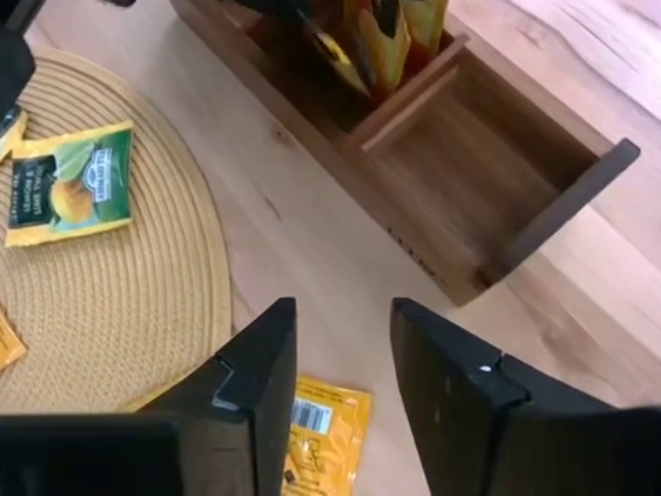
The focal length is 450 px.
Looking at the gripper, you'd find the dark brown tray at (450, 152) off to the right in this shot.
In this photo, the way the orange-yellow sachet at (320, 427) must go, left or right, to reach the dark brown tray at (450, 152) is right.
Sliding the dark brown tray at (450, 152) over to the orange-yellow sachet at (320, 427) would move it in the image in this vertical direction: down.
